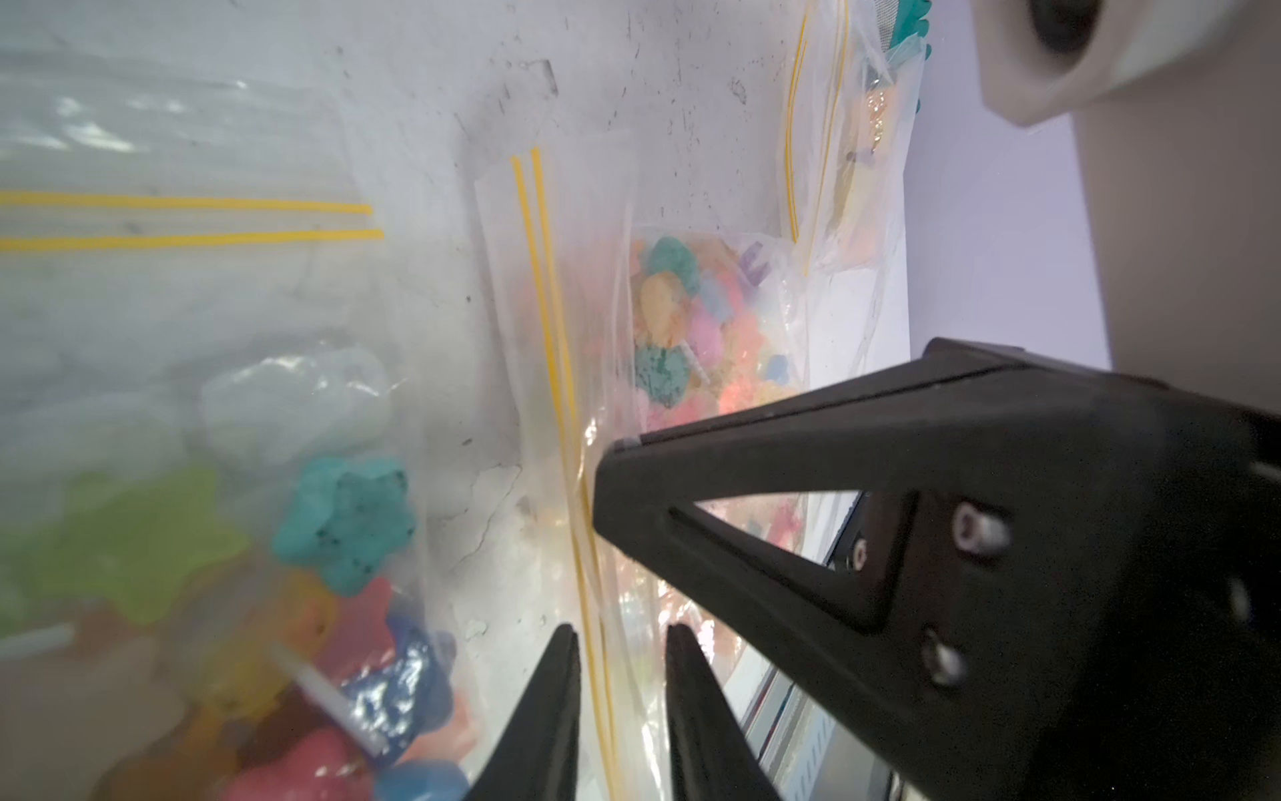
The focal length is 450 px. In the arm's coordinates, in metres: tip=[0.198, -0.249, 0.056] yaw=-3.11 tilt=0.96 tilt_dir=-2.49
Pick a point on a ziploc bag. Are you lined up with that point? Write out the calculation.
Ziploc bag: pixel (229, 646)
Where the gripper would land if it went straight down: (513, 595)
Offset right in the picture ≈ -0.060 m
Offset up in the picture ≈ 0.013 m, after correcting for the viewing angle (in raw pixels, the point is below the landing spot)
Picture right, in the arm's axes = (cos(yaw), sin(yaw)) = (cos(-3.11), sin(-3.11)) = (-1.000, -0.032)
Picture up, in the arm's axes = (-sin(yaw), cos(yaw)) = (0.032, -1.000)
Move = offset right × picture right + offset up × picture up = -0.060 × (-1.000, -0.032) + 0.013 × (0.032, -1.000) = (0.060, -0.011) m
New position = tip + move = (0.198, -0.249) + (0.060, -0.011) = (0.258, -0.260) m
Distance to move = √(0.060² + (-0.011)²) = 0.061 m
Lined up (within 0.02 m)? 0.061 ≥ 0.02, so no
